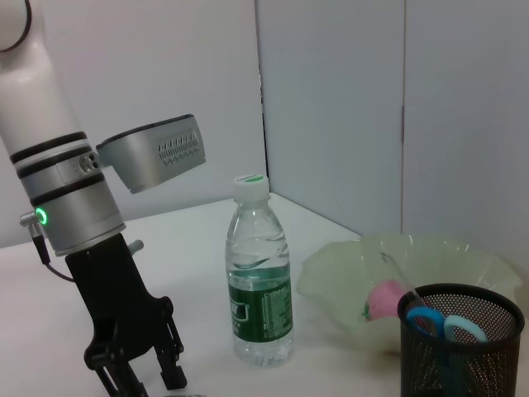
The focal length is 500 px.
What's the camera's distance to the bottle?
44.1 cm

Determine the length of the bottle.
18.1 cm

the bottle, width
5.8 cm

